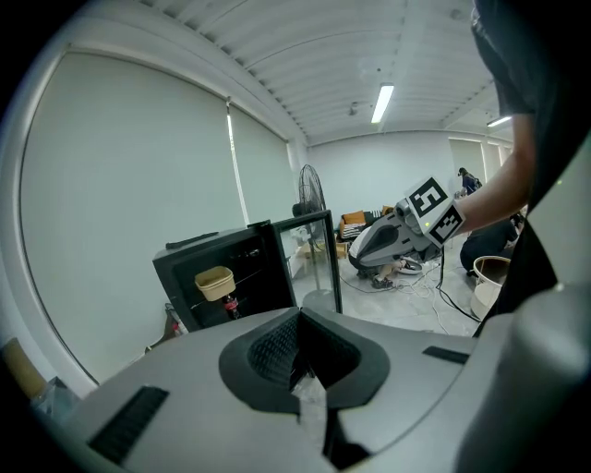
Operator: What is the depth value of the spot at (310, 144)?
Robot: about 11.7 ft
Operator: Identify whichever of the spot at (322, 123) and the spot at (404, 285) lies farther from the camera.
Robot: the spot at (322, 123)
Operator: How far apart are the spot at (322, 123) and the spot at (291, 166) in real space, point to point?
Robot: about 4.5 ft
